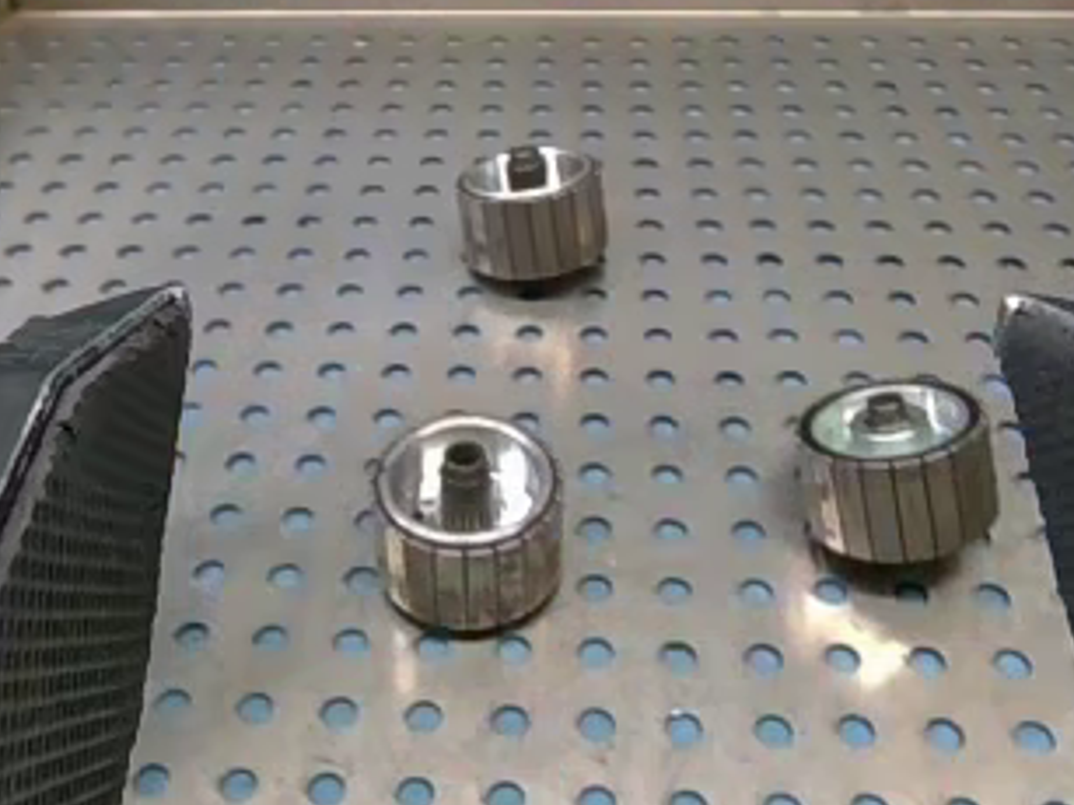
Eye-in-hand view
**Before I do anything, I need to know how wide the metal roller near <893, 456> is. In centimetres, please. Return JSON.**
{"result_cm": 3.5}

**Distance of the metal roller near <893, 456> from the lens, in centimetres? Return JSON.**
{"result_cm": 25.3}

